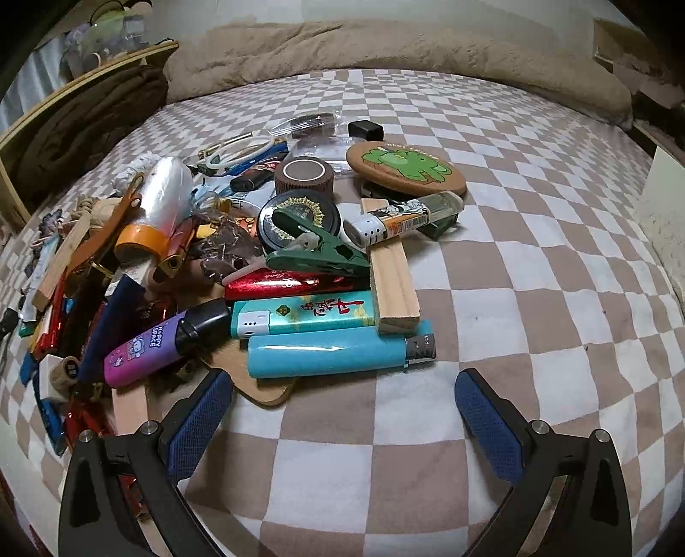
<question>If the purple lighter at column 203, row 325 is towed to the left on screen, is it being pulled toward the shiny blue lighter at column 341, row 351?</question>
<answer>No.</answer>
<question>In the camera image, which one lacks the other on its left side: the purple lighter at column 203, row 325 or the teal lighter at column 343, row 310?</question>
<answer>The purple lighter.</answer>
